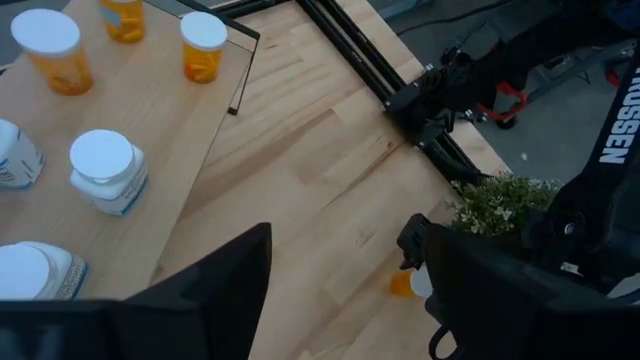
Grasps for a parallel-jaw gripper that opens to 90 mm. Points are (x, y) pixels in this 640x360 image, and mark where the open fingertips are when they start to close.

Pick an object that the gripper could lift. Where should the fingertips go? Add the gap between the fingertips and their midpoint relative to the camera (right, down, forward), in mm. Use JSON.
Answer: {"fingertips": [[56, 189], [158, 154]], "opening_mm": 75, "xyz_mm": [-170, -9, 258]}

